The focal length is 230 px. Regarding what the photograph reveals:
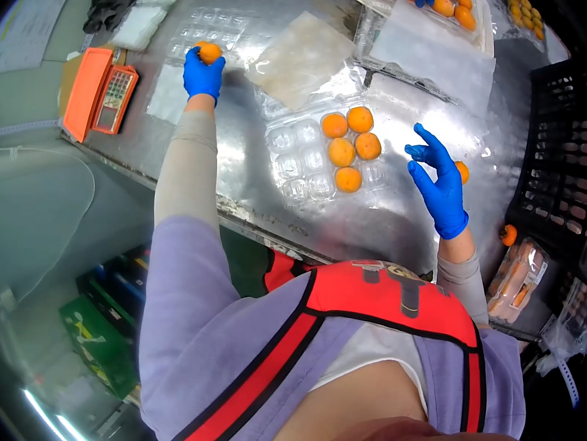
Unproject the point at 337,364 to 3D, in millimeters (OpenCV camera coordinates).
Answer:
(41, 130, 171)

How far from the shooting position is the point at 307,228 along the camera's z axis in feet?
1.599

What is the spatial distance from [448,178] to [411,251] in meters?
0.239

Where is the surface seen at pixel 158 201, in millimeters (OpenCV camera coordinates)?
(-185, -26, 271)

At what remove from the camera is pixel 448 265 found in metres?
0.292

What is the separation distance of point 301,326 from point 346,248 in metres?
0.306

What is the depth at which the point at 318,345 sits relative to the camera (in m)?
0.184

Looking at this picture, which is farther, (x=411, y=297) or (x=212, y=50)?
(x=212, y=50)

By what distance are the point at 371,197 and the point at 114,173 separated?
3.765ft

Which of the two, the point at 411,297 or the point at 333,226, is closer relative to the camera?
the point at 411,297

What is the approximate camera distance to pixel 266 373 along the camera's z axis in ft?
0.511

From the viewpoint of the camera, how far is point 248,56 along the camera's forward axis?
0.393m

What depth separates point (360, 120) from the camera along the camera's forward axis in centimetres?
37.1

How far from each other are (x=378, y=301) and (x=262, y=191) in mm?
342

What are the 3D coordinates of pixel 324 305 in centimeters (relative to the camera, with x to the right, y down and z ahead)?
(3.2, 8.8, 22.1)

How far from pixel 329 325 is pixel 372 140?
1.084ft

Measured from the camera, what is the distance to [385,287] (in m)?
0.241

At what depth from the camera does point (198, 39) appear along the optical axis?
384 mm

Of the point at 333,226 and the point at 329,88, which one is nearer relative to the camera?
the point at 329,88

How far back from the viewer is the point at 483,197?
1.253ft

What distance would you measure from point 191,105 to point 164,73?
0.286m
